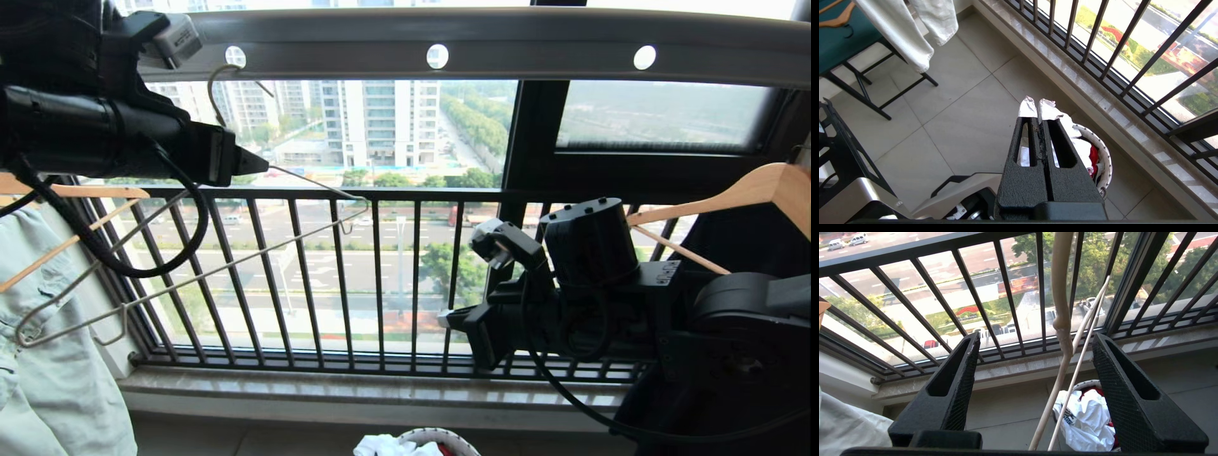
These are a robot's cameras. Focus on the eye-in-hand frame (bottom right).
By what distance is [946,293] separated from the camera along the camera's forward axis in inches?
26.77

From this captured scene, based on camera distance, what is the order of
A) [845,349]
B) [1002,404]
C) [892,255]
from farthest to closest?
[1002,404] > [845,349] > [892,255]

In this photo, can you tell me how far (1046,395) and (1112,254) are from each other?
85.5 cm

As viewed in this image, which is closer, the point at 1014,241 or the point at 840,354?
the point at 1014,241

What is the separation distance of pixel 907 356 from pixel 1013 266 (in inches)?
28.14

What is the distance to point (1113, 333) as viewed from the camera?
1.066 meters

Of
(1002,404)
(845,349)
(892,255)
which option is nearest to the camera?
(892,255)

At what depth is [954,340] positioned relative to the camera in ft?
3.051

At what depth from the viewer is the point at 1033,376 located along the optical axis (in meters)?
1.169

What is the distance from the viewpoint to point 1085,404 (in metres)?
0.871

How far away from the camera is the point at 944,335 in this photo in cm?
88.5

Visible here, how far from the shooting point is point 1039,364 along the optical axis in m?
1.088

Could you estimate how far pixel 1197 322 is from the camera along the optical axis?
1050mm

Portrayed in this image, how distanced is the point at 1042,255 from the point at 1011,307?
0.761ft

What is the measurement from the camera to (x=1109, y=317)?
1006mm

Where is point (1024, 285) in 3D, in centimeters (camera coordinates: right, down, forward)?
(1.4, -21.8, 70.8)

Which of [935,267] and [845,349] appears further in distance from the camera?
[845,349]

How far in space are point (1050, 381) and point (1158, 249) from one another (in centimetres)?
85.5

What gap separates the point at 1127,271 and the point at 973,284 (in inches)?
22.81

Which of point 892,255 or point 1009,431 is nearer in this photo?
point 892,255

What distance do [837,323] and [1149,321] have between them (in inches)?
54.12

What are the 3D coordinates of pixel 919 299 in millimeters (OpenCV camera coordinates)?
(-347, -165, 694)

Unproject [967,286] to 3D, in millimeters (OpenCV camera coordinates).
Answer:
(-169, -196, 649)
